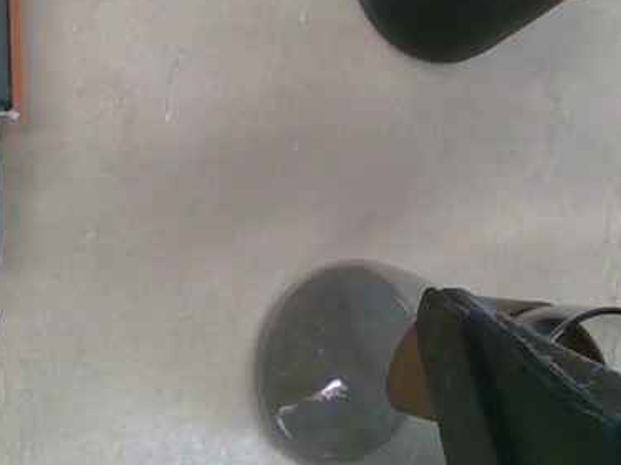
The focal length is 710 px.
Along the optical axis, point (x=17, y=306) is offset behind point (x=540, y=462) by 14.7 centimeters.
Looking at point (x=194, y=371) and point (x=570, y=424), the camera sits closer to point (x=570, y=424).
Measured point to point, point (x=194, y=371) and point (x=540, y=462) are 19.6 centimeters apart.
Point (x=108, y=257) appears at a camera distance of 25.9 centimeters.
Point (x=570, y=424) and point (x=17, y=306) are 20.4 centimeters apart.
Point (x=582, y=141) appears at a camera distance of 38.4 centimeters.
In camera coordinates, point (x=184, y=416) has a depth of 27.4 centimeters.
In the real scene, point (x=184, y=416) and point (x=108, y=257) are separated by 6.8 centimeters, point to point.
